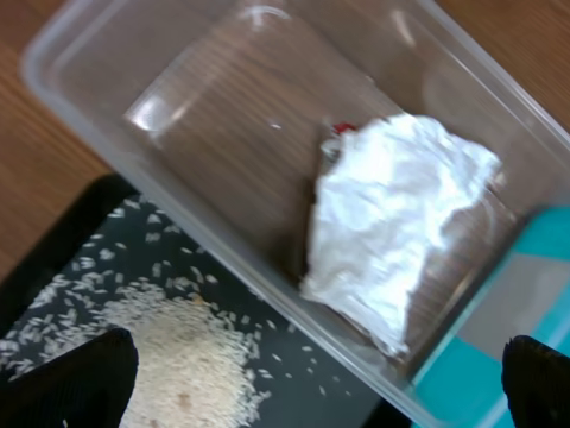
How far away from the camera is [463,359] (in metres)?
0.298

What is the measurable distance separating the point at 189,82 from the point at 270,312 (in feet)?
0.610

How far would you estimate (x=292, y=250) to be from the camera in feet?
0.993

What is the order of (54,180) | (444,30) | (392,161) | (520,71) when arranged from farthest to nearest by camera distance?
(520,71) > (54,180) > (392,161) > (444,30)

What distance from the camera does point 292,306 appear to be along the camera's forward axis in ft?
0.688

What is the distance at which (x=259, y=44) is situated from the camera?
30.8 centimetres

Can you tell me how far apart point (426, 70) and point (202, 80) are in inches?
6.60

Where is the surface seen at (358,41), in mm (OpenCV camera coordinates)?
(56, -132, 290)

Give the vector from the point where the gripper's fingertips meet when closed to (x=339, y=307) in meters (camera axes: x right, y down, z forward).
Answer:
(0.025, 0.022, 0.137)

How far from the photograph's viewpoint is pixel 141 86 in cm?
29.1

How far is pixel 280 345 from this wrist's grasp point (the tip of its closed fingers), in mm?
211

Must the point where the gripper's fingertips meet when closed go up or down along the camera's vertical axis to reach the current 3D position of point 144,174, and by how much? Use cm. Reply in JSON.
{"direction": "up", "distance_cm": 5.5}

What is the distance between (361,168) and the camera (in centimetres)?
25.7

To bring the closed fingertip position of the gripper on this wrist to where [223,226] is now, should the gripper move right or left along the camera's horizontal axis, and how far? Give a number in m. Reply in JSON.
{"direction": "left", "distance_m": 0.054}

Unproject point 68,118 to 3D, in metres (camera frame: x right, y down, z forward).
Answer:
(-0.109, -0.048, 0.205)

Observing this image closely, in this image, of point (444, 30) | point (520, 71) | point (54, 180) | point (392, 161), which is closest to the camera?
point (444, 30)

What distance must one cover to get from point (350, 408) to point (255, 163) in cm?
20.4

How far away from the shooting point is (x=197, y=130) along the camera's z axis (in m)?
0.303

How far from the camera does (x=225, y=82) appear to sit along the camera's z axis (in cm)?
30.6

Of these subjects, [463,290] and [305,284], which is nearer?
[305,284]

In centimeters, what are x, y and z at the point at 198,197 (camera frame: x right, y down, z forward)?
(-6.4, -1.2, 30.0)

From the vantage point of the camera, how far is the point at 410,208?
0.253m

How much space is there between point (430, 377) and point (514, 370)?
23.7 cm

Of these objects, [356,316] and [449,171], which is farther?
[449,171]

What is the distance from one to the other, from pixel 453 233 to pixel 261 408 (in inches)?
8.02

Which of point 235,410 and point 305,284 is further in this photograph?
point 235,410

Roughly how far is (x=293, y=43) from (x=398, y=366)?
0.269m
